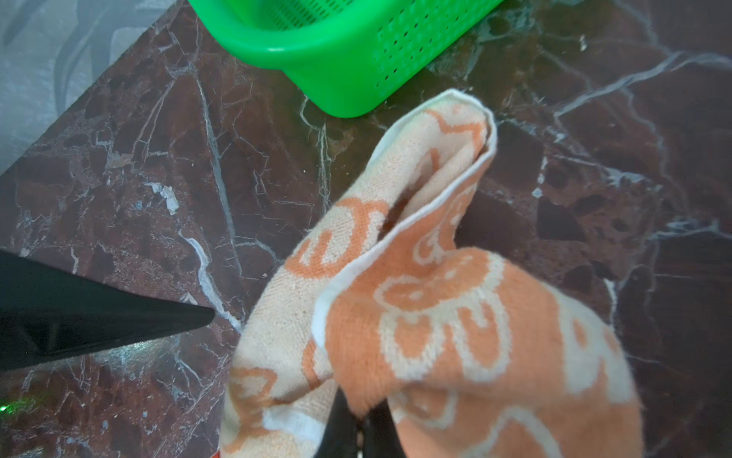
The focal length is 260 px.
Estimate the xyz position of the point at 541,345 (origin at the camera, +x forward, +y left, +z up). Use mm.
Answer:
(82, -59, -34)

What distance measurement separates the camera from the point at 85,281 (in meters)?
0.09

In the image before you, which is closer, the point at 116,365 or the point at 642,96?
the point at 642,96

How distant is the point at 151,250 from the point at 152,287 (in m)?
0.03

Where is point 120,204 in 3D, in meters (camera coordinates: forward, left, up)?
(0.256, 0.234, 0.025)

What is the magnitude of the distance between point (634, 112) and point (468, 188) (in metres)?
0.13

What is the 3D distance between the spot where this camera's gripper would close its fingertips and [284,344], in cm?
3.2

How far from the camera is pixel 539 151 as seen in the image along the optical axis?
17.2 cm

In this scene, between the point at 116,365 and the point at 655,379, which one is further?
the point at 116,365

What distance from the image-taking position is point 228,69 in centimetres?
26.6

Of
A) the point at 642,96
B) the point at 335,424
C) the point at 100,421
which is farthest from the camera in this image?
the point at 100,421

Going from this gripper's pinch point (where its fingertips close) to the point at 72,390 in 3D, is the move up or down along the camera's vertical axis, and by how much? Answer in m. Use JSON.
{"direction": "down", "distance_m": 0.075}

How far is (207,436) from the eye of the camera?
0.18 m

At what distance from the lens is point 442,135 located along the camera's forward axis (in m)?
0.12

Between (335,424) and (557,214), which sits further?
(557,214)

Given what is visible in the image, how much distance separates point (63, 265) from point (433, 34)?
38.3 centimetres

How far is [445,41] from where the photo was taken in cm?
18.7

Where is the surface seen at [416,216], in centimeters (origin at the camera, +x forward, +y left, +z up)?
(11.2, -2.6, 0.6)

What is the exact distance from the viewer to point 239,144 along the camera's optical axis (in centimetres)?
23.7

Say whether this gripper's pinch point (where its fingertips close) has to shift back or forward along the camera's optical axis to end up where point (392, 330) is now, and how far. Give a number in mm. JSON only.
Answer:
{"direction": "back", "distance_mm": 22}

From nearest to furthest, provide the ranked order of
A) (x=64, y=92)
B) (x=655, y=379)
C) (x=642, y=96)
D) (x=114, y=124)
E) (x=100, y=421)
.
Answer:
(x=655, y=379) → (x=642, y=96) → (x=100, y=421) → (x=114, y=124) → (x=64, y=92)

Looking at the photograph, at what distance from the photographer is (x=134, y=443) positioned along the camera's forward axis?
0.19m

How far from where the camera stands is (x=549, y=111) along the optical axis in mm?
177

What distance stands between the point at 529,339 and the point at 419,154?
0.08 metres

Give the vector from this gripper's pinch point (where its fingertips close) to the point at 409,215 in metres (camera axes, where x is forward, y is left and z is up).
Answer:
(0.021, -0.025, 0.057)

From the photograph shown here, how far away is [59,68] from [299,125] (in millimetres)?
396

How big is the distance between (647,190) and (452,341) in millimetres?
173
